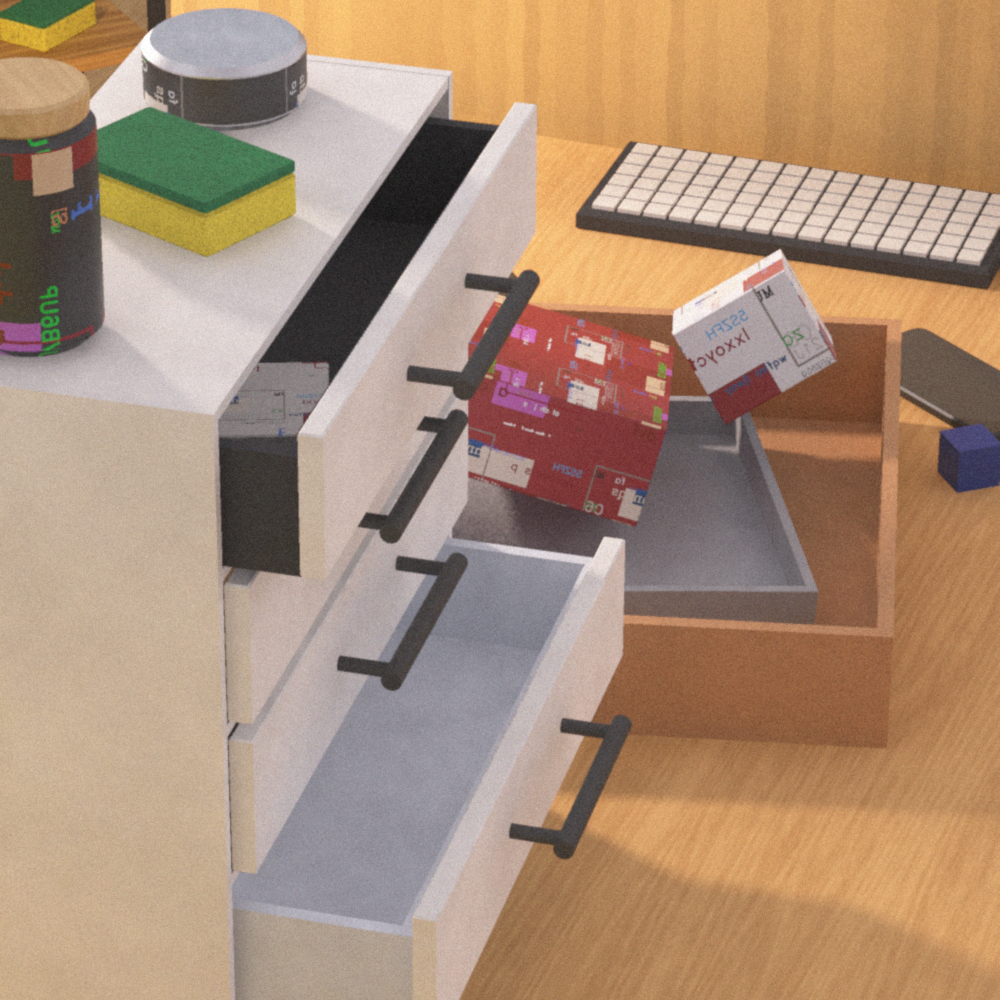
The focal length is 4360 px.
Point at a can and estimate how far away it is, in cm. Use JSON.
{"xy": [225, 68], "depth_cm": 220.8}
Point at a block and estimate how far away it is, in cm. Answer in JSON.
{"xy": [969, 458], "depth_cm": 276.8}
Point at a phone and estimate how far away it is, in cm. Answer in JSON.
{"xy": [949, 381], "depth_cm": 289.3}
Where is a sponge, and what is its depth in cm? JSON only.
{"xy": [190, 182], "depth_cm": 210.1}
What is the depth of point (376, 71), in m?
2.291
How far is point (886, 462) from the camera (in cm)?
265.7
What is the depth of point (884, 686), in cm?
249.4
